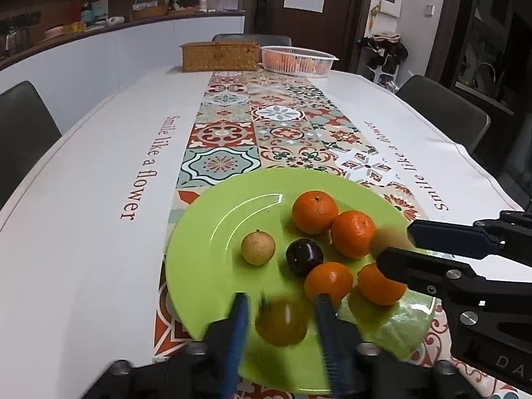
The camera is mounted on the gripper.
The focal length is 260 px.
(1) At a constant speed, which of the small tan fruit seen at x=258, y=248 or the olive-green tomato seen at x=280, y=324 would the camera reach sooner if heading straight for it?
A: the olive-green tomato B: the small tan fruit
Solution: A
(2) A horizontal line sweeps up the photo from the bottom edge. Which of the olive-green tomato seen at x=280, y=324 or the dark plum does it touch first?
A: the dark plum B: the olive-green tomato
Solution: B
